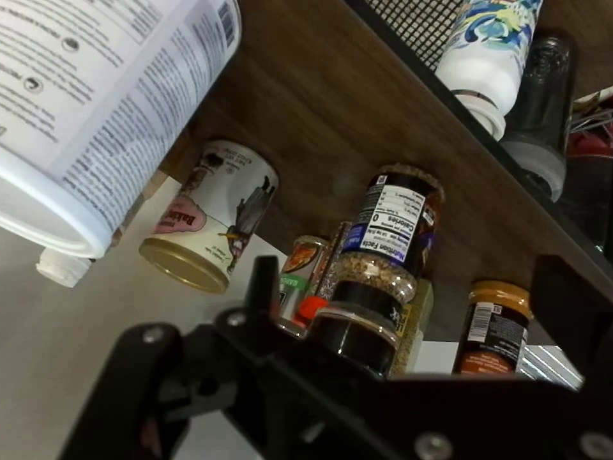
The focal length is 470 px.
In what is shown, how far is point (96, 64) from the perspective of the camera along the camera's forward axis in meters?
0.18

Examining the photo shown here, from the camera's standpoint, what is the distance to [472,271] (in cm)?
38.6

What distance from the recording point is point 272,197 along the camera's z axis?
38.1 centimetres

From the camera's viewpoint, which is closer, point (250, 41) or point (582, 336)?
point (582, 336)

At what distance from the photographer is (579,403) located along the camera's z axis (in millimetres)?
77

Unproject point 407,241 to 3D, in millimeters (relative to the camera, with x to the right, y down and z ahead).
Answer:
(61, 7, 279)

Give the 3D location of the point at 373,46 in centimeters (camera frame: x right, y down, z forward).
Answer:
(3.3, -9.2, 23.4)

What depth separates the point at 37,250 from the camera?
48.4 cm

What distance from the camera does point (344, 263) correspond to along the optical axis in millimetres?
284

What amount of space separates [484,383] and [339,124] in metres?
0.23

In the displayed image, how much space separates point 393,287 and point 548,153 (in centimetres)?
29.3

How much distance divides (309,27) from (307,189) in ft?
0.52

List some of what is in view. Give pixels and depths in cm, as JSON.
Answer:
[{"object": "large white canister", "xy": [68, 108], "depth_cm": 17.6}, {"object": "baking powder can", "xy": [216, 210], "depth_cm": 33.5}, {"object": "black-lidded spice jar", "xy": [385, 220], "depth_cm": 28.4}, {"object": "orange-brown spice jar", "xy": [491, 329], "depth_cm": 36.3}]

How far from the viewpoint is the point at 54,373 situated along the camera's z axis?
1.574ft

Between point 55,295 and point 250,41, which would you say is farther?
point 55,295

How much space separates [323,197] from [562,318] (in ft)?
0.84

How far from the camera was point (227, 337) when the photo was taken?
110 millimetres

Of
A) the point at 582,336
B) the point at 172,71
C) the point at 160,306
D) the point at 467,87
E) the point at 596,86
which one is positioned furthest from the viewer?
the point at 596,86
